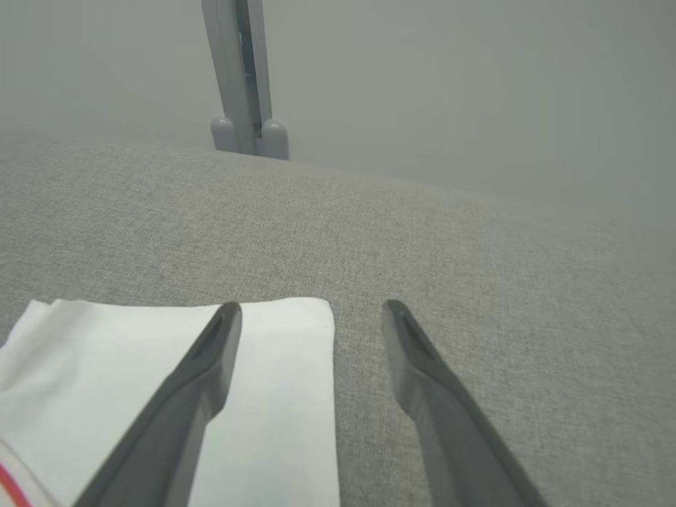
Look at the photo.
Question: What is the distance between the camera and the pale grey post near (242, 77), in centimeters? Roughly is fine.
Answer: 47 cm

Question: what is distance of the point at (387, 231) to the camera
Use centimeters. Roughly is fine.
Answer: 19 cm

Question: Please tell me the depth of the sleeve near (137, 367) as seen from the camera. Use centimeters. Roughly is fine.
Answer: 12 cm

Question: Camera distance of the point at (50, 474), in centimeters? Roughly is fine.
Answer: 10 cm

